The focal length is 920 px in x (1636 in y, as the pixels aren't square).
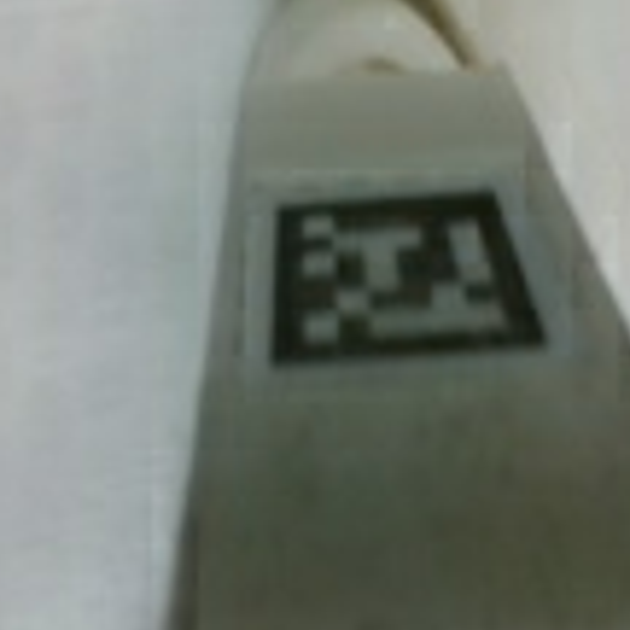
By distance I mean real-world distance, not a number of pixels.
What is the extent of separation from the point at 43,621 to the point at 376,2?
3.09 inches

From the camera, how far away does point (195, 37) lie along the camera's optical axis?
0.457ft

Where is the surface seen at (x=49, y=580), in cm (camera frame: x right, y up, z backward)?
(-4.3, -2.4, -15.2)

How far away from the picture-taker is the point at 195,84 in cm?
14.0

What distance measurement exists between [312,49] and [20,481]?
0.204 ft

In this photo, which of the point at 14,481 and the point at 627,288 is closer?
the point at 627,288

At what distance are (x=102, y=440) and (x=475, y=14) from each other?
71 millimetres

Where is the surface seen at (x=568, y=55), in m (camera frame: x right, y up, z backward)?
(0.033, 0.019, -0.119)

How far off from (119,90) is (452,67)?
51mm

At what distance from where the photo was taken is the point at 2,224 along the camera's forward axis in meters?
0.141

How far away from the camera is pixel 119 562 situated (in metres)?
0.152

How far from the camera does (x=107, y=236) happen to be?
0.143m

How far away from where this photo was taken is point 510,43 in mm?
118

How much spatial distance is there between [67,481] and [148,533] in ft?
0.045

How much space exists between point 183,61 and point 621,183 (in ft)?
0.212

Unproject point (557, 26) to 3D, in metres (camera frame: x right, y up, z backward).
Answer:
(0.032, 0.021, -0.119)

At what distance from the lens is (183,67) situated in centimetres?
14.0

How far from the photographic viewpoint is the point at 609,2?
0.390ft

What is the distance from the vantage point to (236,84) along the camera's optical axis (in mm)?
141

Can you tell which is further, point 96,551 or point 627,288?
point 96,551
